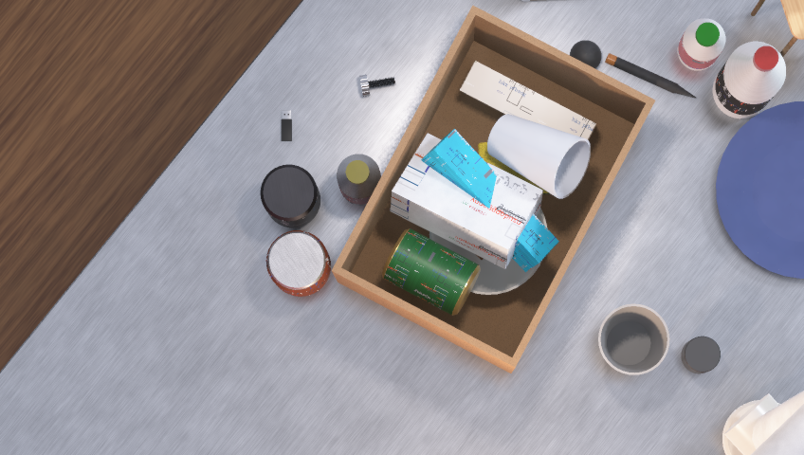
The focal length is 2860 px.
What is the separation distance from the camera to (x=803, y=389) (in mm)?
3783

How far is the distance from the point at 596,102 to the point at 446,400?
44.3 cm

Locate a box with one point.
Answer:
[522, 101]

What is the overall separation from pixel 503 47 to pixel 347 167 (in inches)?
10.84

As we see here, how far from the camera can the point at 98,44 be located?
448.3 cm

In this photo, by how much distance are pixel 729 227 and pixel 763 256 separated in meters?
0.059

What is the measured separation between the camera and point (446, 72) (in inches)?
142.67

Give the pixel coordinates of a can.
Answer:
(290,195)

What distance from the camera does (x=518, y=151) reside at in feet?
11.902

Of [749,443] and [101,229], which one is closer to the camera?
[749,443]

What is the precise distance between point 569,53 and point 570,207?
0.207 metres

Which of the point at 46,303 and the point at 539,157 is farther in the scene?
the point at 46,303

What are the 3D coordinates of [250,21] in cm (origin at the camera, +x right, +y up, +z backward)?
(-23.7, 32.3, -448.2)

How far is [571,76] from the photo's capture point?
369.5cm

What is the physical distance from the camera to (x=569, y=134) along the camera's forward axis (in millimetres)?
3625

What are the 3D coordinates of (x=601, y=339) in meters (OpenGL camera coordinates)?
(0.258, -0.145, -3.699)

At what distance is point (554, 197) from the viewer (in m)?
3.806

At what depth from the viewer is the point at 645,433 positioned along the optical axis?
12.404 ft

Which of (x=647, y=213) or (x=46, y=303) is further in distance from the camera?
(x=46, y=303)
